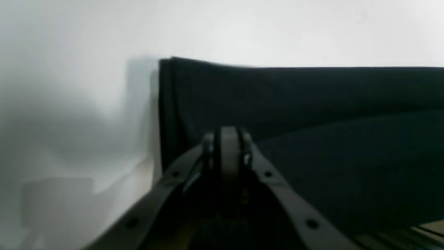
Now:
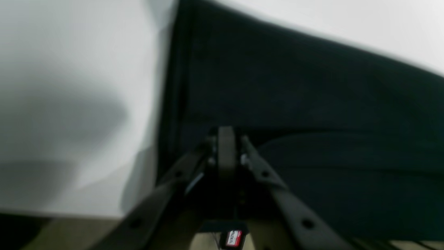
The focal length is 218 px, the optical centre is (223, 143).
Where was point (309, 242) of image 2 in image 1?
on the gripper
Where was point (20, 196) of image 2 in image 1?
out of view
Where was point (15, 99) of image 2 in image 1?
[42, 200]
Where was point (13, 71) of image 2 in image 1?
[34, 178]
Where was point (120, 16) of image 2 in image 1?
[110, 110]
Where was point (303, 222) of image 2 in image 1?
on the gripper
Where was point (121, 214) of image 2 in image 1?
out of view
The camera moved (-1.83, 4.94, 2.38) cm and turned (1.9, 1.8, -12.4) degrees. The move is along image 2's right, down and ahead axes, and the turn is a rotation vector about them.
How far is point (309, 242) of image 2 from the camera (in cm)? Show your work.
Match in image 1: it moves with the camera, so can't triangulate
Depth: about 5.6 cm
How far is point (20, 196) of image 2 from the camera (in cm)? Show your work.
Match in image 1: out of view, so can't triangulate
Depth: about 15.7 cm
